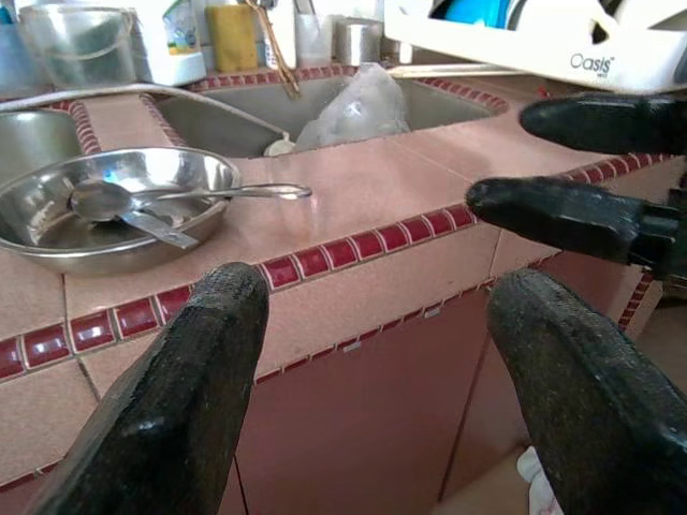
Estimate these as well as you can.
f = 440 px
i need the depth for the surface at (427, 483)
I need it in metres. Roughly is fine. Tell me briefly. -> 0.74 m, roughly.
i need the depth for the surface at (658, 89)
I need it in metres. Roughly is fine. Tell me briefly. -> 0.43 m, roughly.
i need the depth for the surface at (64, 306)
I need it in metres. Roughly is fine. Tell me briefly. -> 0.22 m, roughly.
i need the depth for the surface at (222, 335)
I need it in metres. Roughly is fine. Tell me briefly. -> 0.07 m, roughly.
i need the depth for the surface at (25, 270)
I need it in metres. Roughly is fine. Tell me briefly. -> 0.25 m, roughly.
i need the depth for the surface at (623, 243)
I need it in metres. Roughly is fine. Tell me briefly. -> 0.16 m, roughly.
I want to know how far the surface at (221, 48) is from the camera. I need it in metres. Roughly is fine. Answer in a sentence. -> It's 0.67 m away.
Kindly provide the distance between the surface at (25, 270) and the surface at (623, 243). I need it in metres. Roughly is fine. Tell me briefly. -> About 0.30 m apart.
